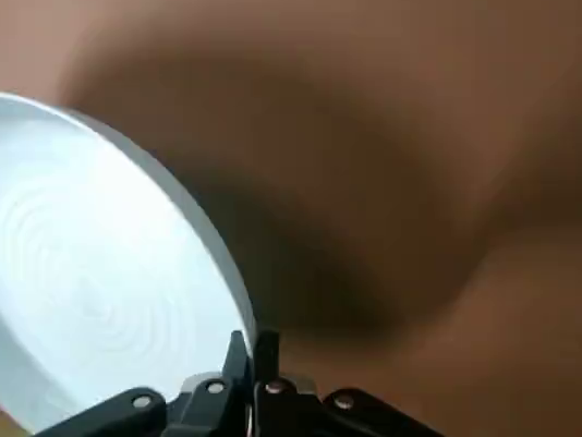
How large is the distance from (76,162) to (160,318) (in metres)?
0.07

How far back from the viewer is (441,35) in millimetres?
137

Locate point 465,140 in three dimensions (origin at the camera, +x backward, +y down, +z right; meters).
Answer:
(-0.155, -0.029, 0.064)

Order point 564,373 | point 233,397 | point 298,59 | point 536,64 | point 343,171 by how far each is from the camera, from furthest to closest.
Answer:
1. point 564,373
2. point 343,171
3. point 298,59
4. point 536,64
5. point 233,397

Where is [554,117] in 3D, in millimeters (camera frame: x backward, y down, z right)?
(-142, -34, 88)

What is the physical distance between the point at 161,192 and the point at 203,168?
72 millimetres

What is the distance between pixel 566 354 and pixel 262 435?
0.563ft

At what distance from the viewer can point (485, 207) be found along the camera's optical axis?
16.7 centimetres

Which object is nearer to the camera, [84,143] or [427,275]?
[84,143]

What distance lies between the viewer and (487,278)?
184mm

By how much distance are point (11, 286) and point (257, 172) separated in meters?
0.13

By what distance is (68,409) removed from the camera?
21.0 cm

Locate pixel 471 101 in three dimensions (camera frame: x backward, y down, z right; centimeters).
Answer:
(-14.7, -4.1, 6.3)

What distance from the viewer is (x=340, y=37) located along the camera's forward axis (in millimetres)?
147

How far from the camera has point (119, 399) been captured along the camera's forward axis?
10.3cm

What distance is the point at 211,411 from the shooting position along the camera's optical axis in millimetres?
100

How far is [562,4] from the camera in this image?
0.12 m

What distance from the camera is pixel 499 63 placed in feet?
0.45

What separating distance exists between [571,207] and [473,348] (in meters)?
0.09

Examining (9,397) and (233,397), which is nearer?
(233,397)

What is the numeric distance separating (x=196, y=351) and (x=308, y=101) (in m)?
0.11

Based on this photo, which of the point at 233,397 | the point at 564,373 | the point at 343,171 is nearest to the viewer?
the point at 233,397
